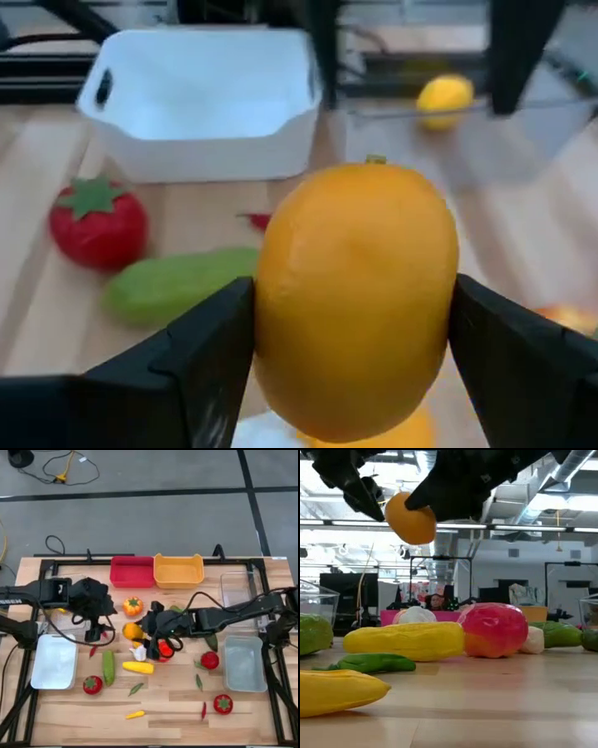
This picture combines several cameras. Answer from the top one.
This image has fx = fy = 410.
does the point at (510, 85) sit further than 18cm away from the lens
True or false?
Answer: False.
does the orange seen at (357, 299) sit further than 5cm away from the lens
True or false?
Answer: True.
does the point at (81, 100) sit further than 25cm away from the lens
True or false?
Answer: True.
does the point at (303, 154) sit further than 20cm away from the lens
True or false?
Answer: True.
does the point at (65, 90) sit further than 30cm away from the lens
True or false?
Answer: True.
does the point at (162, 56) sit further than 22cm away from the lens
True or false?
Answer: True.
